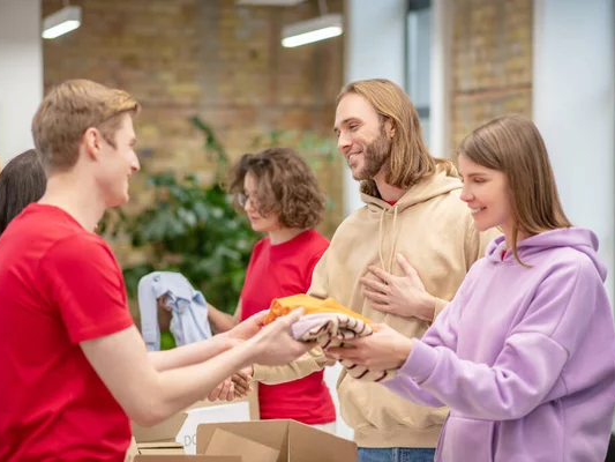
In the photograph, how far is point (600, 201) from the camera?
5147 mm

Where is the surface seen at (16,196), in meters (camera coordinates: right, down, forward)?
(-0.66, -0.08, 2.12)

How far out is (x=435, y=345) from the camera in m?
2.07

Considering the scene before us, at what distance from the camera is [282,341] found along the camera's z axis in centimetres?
179

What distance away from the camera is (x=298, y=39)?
6.50 m

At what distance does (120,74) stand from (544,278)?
5.89 meters

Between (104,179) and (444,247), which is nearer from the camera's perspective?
(104,179)

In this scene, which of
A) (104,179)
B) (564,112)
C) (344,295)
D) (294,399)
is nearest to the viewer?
(104,179)

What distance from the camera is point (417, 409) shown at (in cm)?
232

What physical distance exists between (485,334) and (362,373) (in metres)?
0.26

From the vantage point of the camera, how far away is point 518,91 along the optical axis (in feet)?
18.2

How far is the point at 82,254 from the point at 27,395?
26cm

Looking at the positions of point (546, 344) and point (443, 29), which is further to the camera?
point (443, 29)

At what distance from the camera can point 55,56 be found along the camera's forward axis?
7.03m

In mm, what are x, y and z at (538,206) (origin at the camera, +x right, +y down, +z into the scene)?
(473, -51, 1899)

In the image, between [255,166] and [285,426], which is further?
[255,166]

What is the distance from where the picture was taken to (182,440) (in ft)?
9.75

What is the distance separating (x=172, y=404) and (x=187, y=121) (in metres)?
6.02

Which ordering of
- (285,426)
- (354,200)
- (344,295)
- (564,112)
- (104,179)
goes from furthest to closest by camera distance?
(354,200), (564,112), (344,295), (285,426), (104,179)

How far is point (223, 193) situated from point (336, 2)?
1901 mm

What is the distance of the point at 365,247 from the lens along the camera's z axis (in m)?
2.52

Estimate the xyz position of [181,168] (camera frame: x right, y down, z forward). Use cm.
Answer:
(-101, -50, 742)

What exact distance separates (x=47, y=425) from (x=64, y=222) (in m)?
0.34
